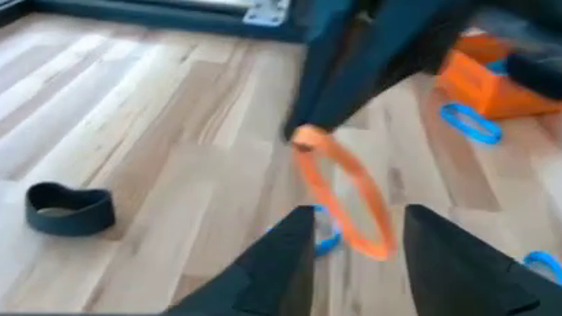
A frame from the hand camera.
fingertip distance (the orange basket seen at (477, 86)) (cm) = 39
